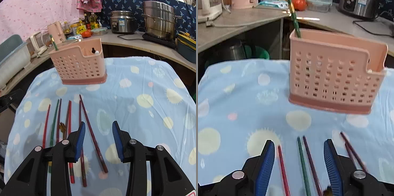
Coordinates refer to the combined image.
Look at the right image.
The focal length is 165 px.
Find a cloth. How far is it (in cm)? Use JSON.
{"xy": [234, 98], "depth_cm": 33.7}
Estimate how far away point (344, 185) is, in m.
0.072
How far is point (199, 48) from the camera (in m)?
0.410
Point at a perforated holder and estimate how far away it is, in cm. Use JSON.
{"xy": [336, 77], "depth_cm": 29.2}
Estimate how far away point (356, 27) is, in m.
0.712
